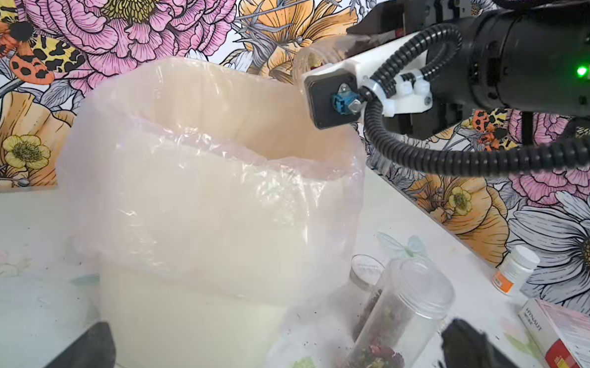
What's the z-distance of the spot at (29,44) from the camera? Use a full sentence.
The spot at (29,44) sits 43.7 centimetres from the camera.
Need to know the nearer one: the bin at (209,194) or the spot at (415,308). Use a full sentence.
Of the bin at (209,194) and the spot at (415,308), the lower depth value goes to the bin at (209,194).
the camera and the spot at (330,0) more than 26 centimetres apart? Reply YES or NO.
YES
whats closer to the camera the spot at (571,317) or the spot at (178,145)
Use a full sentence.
Between the spot at (571,317) and the spot at (178,145), the lens is nearest to the spot at (178,145).
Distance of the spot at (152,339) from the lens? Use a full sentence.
The spot at (152,339) has a depth from the camera of 31.6 centimetres.
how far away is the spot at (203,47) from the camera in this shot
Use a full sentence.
The camera is separated from the spot at (203,47) by 57.2 centimetres.
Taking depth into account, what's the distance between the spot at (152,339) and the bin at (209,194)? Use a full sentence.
The Euclidean distance from the spot at (152,339) to the bin at (209,194) measures 17.6 centimetres.
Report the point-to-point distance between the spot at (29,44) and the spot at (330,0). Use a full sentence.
A string stretched from the spot at (29,44) to the spot at (330,0) would measure 52.2 centimetres.
